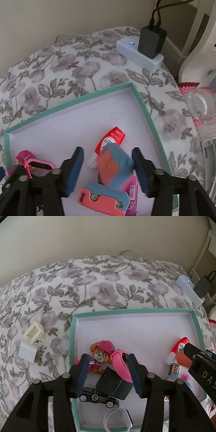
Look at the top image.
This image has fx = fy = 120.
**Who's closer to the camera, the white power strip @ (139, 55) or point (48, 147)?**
Point (48, 147)

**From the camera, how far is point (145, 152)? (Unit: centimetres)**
17.4 centimetres

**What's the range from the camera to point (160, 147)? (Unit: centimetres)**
15.5 centimetres

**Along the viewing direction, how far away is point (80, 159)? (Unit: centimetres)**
9.9 centimetres

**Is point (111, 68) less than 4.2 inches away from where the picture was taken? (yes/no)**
No

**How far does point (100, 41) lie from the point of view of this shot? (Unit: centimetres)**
30.2 centimetres

